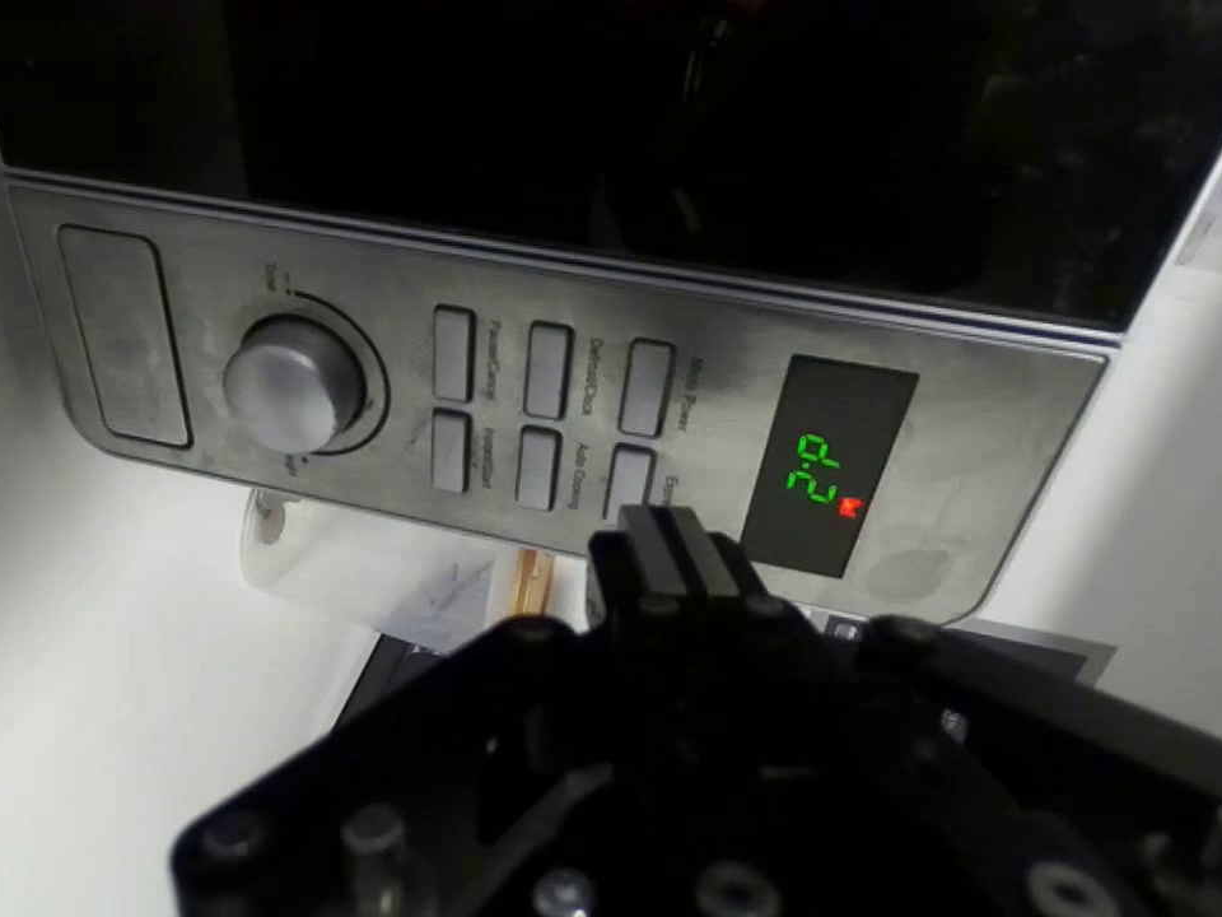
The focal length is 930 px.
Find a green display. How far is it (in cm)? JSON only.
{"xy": [811, 441], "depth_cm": 19.3}
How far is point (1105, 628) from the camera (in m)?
0.745
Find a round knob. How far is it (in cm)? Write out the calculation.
Pixel: (295, 386)
Endpoints: (245, 339), (339, 432)
Span in the image = √((339 − 245)² + (432 − 339)²) = 132 px
Actual span ≈ 3.0 cm
Distance from the camera = focal length × actual span / span in the image = 930 × 3.0 / 132 = 21.1 cm
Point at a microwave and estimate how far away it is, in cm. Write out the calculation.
Pixel: (505, 265)
Endpoints: (41, 311), (1138, 311)
Span in the image = 1138 − 41 = 1097 px
Actual span ≈ 23.9 cm
Distance from the camera = focal length × actual span / span in the image = 930 × 23.9 / 1097 = 20.3 cm
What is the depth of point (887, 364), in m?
0.178
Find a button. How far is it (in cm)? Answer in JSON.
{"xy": [652, 354], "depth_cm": 19.1}
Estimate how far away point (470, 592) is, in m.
0.418
